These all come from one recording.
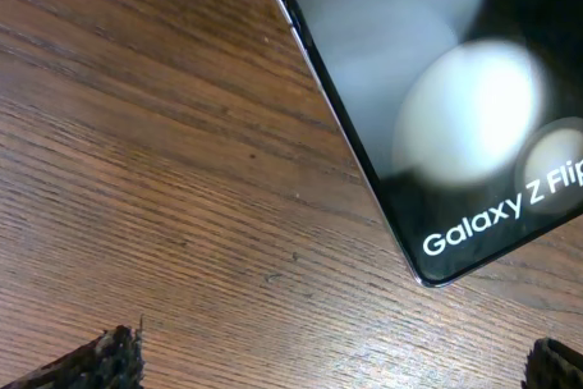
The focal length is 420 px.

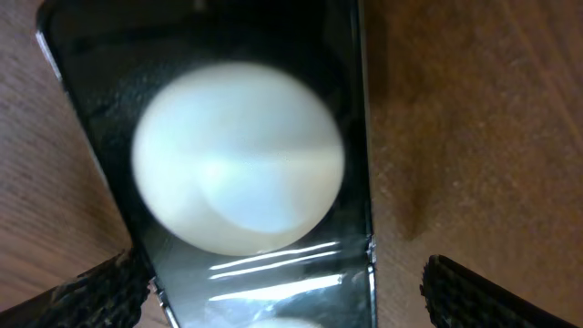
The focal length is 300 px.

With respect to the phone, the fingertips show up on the right side of the frame.
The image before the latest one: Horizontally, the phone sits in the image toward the right.
